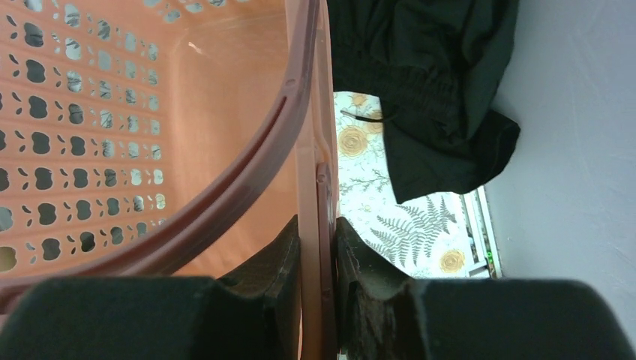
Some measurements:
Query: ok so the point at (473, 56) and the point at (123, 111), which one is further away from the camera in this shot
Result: the point at (473, 56)
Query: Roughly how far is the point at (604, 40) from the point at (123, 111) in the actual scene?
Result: around 391 mm
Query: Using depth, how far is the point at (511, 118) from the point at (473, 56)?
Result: around 115 mm
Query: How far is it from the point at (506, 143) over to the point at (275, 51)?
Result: around 301 mm
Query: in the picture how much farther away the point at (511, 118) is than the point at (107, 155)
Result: around 156 mm
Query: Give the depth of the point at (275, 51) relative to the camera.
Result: around 283 mm
